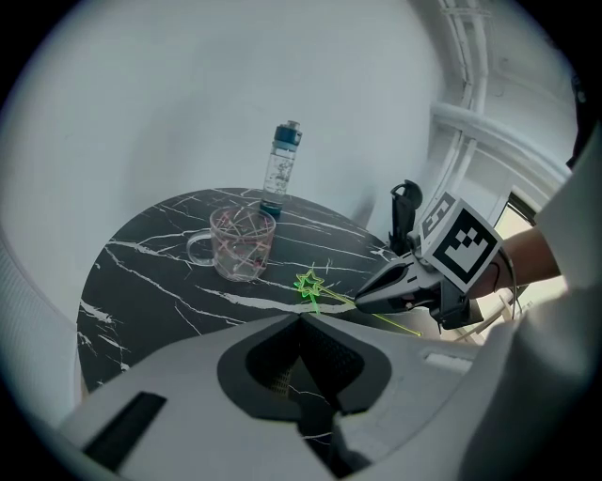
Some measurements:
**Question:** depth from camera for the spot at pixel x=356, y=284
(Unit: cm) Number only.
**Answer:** 28.0

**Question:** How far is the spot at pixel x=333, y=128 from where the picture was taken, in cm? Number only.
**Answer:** 68.4

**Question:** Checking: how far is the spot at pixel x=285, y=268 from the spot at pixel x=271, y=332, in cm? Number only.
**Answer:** 18.7

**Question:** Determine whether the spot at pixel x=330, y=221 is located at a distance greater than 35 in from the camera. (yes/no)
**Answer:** no

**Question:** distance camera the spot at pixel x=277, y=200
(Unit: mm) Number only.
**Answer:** 412

